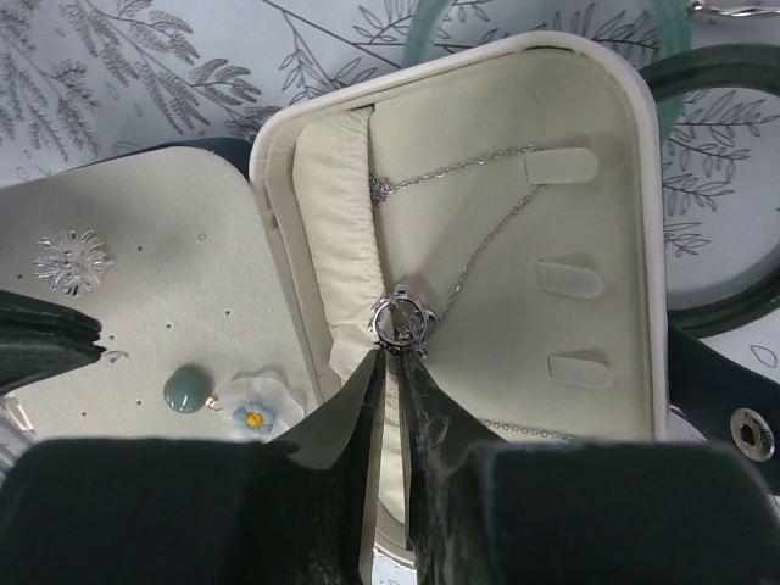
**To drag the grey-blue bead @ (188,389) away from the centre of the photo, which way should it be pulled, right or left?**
Left.

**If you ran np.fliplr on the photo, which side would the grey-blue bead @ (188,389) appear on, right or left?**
Right.

